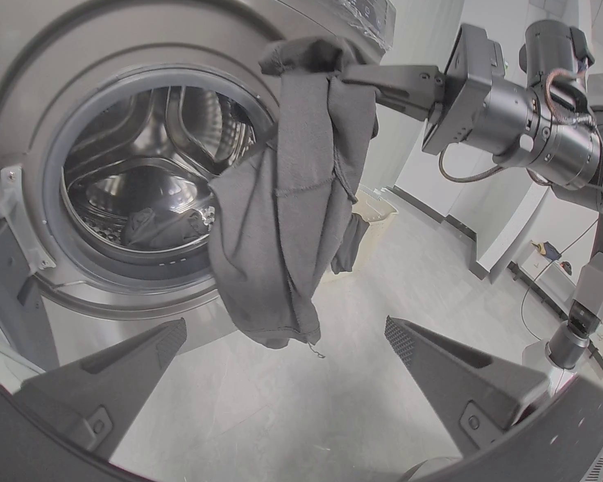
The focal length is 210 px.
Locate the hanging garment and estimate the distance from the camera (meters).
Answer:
(282, 212), 0.153 meters

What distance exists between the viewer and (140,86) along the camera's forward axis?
0.122 metres

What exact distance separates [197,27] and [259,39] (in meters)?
0.067

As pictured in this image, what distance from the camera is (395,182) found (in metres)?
2.389

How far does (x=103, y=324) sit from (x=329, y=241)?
1.229ft

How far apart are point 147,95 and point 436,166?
2508 millimetres

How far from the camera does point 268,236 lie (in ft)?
0.539

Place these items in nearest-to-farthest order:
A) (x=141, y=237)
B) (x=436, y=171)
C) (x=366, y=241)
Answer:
1. (x=141, y=237)
2. (x=366, y=241)
3. (x=436, y=171)

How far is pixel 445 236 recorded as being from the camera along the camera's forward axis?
1927 millimetres

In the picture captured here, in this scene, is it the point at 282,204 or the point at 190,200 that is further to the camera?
the point at 190,200

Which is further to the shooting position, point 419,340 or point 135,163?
point 135,163

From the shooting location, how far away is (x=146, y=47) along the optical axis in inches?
4.19

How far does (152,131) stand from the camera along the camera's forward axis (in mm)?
356

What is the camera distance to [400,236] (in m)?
1.529

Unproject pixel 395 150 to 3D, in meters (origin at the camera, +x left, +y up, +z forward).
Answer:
(-0.922, 0.843, 1.850)

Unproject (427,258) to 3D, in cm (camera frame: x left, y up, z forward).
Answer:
(-89.3, -13.7, 140.8)

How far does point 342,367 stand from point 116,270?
0.651 meters

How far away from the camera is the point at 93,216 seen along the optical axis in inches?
14.80
